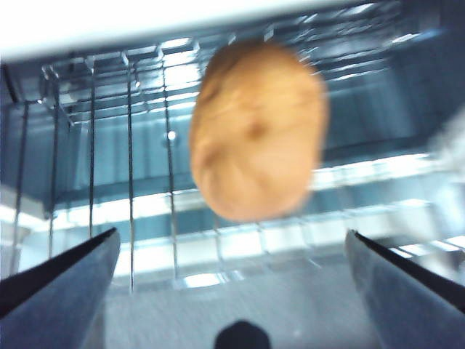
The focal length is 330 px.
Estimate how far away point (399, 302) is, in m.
0.075
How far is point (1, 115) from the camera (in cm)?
18.9
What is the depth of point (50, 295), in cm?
6.6
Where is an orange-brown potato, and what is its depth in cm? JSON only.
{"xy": [260, 115], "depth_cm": 13.1}
